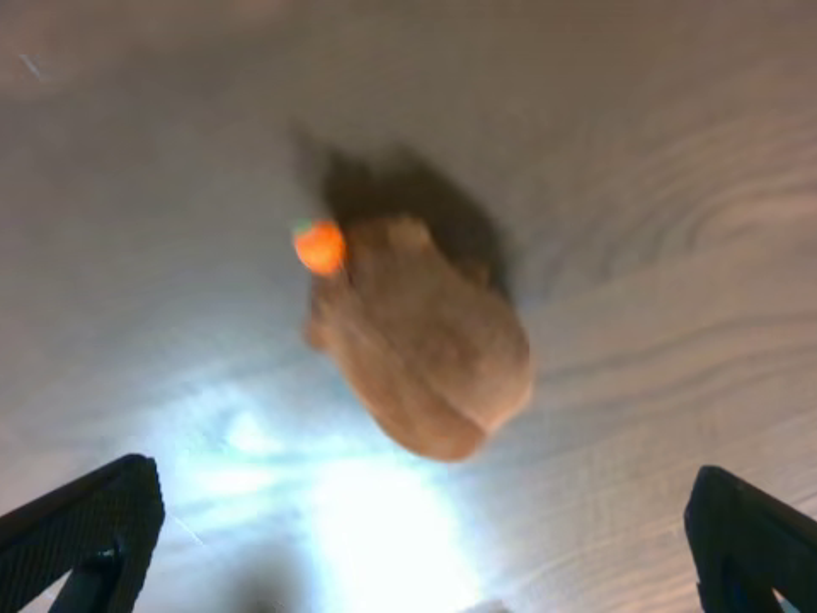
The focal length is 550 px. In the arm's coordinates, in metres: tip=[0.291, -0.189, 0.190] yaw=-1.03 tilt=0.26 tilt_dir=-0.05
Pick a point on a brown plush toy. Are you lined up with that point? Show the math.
Brown plush toy: at (414, 326)
Where the gripper would land: (370, 322)
Offset right in the picture ≈ 0.018 m
Offset up in the picture ≈ -0.001 m
Picture right, in the arm's axes = (cos(yaw), sin(yaw)) = (cos(-1.03), sin(-1.03)) = (0.515, -0.857)
Picture up, in the arm's axes = (-sin(yaw), cos(yaw)) = (0.857, 0.515)
Move = offset right × picture right + offset up × picture up = 0.018 × (0.515, -0.857) + (-0.001) × (0.857, 0.515) = (0.008, -0.016) m
Target = tip + move = (0.291, -0.189) + (0.008, -0.016) = (0.299, -0.205) m
Distance to move = √(0.008² + (-0.016)²) = 0.018 m
Lined up (within 0.02 m)? 0.018 < 0.02, so yes
